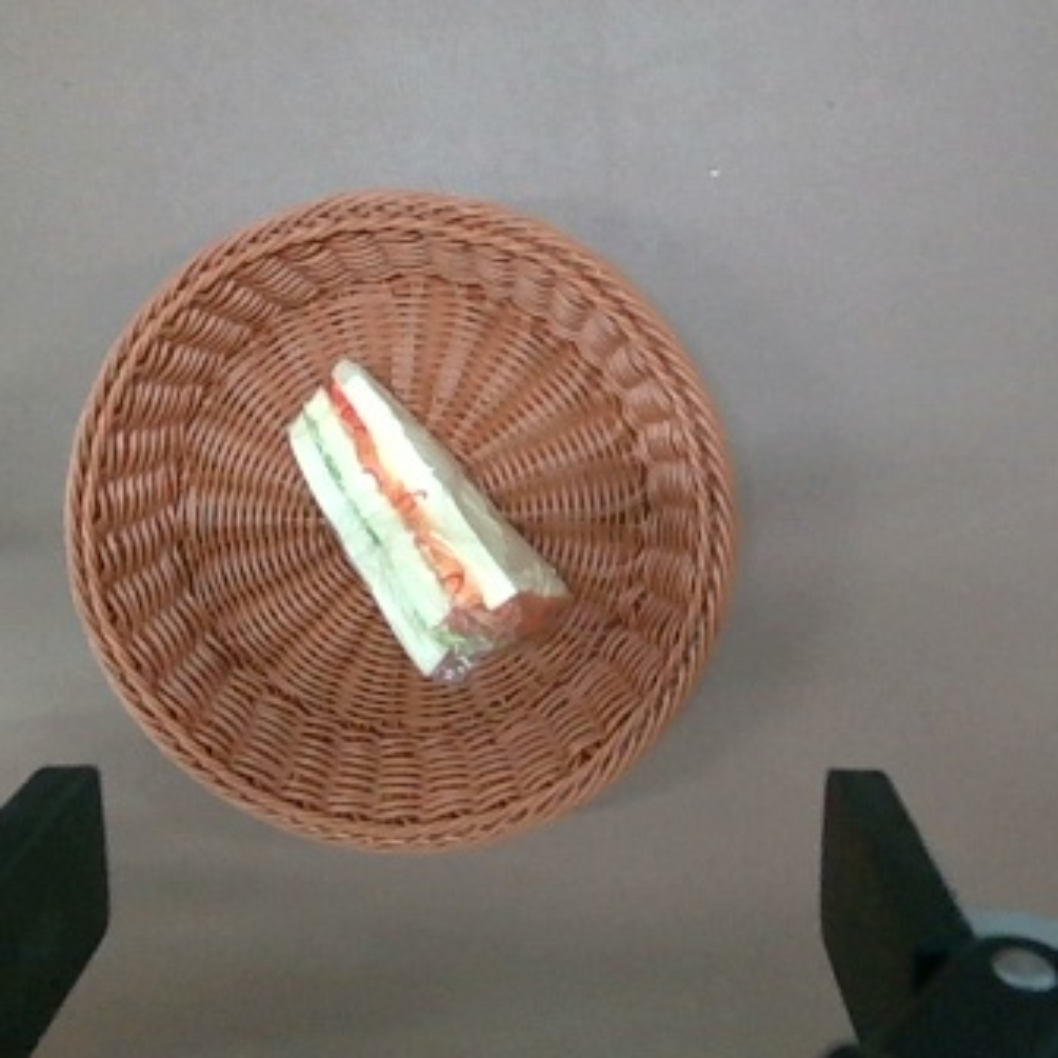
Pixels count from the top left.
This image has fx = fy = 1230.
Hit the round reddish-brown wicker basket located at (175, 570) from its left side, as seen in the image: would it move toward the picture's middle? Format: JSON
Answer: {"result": "yes"}
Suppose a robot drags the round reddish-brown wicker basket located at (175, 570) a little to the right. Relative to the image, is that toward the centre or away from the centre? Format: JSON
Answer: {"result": "toward the centre"}
